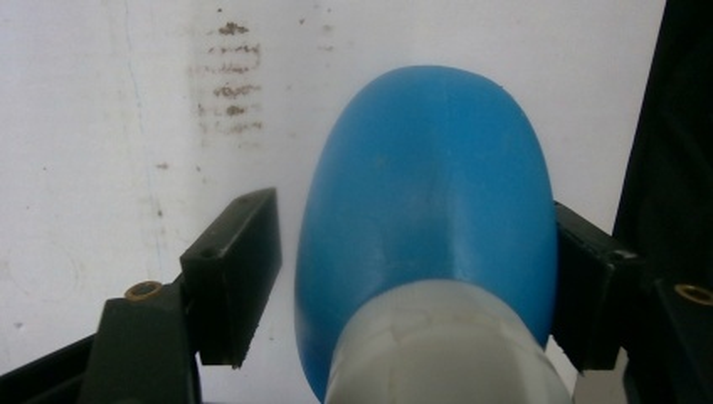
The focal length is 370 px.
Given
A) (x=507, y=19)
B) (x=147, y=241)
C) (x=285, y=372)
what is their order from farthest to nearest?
(x=285, y=372) > (x=147, y=241) > (x=507, y=19)

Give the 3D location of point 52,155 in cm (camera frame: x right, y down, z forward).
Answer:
(-19.5, -3.0, 23.2)

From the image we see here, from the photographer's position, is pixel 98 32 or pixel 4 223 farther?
pixel 4 223

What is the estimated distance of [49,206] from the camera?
0.792ft

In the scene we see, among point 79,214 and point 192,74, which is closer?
point 192,74

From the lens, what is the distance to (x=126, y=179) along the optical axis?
0.769 feet

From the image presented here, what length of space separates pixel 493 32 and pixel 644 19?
0.267 feet

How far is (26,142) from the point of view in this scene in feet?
0.757

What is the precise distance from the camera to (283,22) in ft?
0.676

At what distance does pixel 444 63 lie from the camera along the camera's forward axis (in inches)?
8.20

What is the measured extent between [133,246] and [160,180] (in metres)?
0.052

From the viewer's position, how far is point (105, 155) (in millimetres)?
231

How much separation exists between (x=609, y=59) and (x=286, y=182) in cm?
20.0

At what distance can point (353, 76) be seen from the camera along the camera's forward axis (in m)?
0.212

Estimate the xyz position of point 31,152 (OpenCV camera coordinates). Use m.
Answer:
(-0.209, -0.032, 0.232)

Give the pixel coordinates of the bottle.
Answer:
(424, 194)

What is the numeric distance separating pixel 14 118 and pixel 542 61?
322 millimetres

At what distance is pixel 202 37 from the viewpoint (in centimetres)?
21.0
